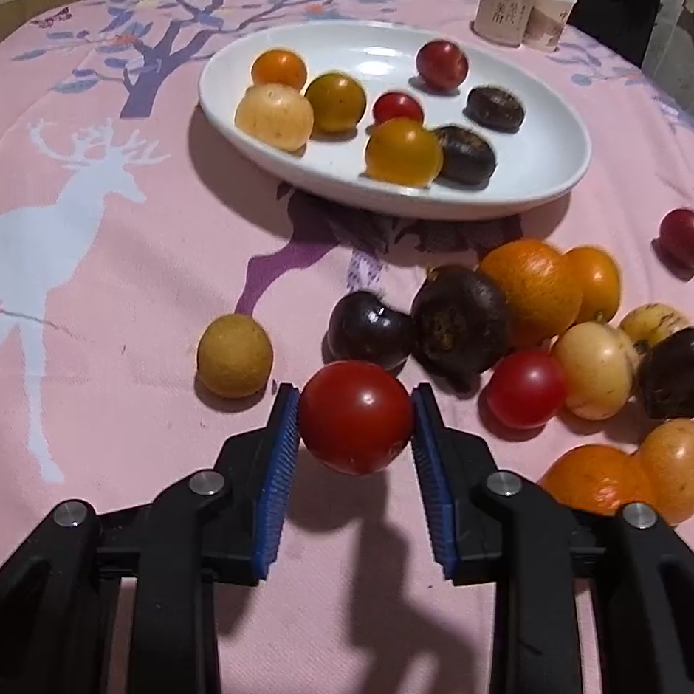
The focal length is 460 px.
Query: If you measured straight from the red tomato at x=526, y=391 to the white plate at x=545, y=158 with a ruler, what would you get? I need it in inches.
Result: 7.3
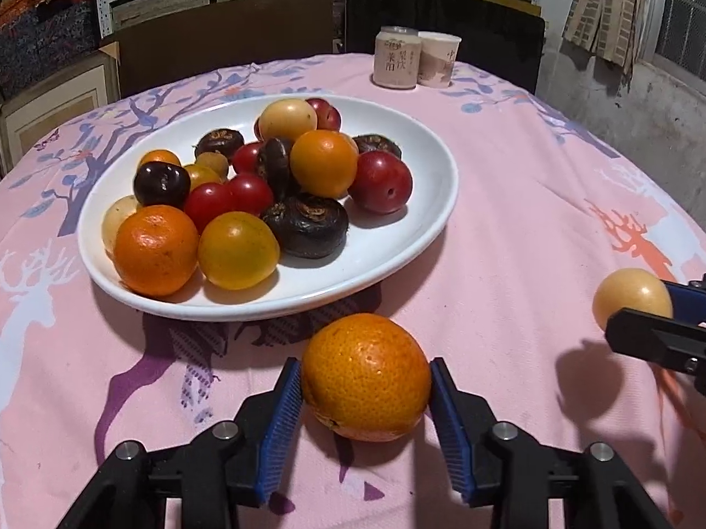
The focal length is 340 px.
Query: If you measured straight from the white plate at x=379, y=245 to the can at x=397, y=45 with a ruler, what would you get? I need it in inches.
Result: 13.9
